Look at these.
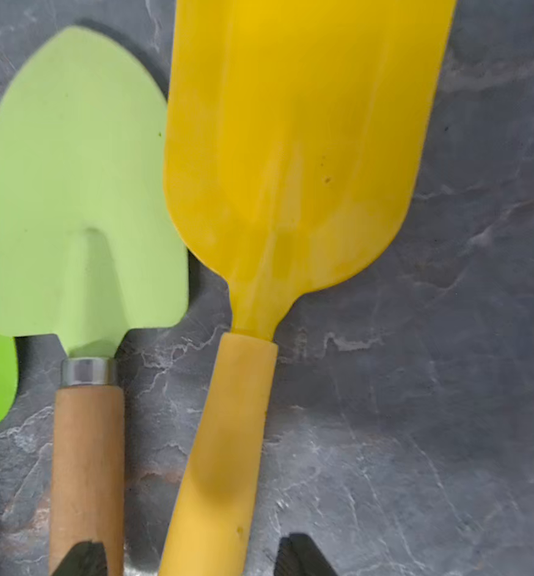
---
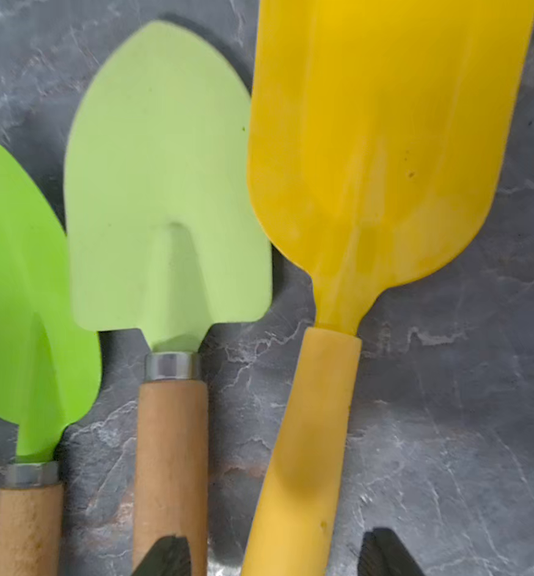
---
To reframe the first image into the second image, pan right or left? left
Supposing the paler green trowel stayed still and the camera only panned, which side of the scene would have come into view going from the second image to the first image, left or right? right
